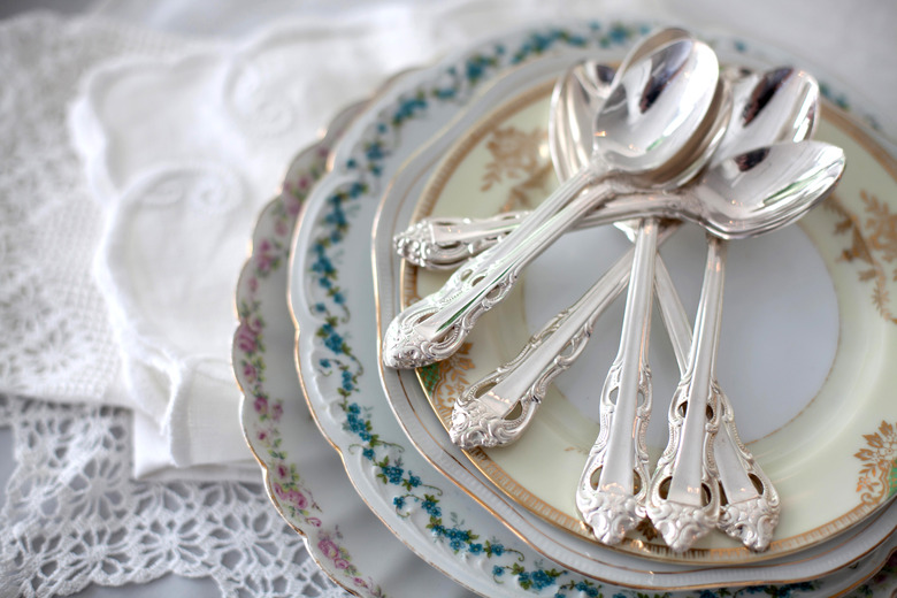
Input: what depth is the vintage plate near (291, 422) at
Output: 29.2 centimetres.
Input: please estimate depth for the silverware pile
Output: 31.7 centimetres.
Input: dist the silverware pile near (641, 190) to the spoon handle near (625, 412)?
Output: 9.3 centimetres.
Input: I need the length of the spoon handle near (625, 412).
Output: 10.0 centimetres.
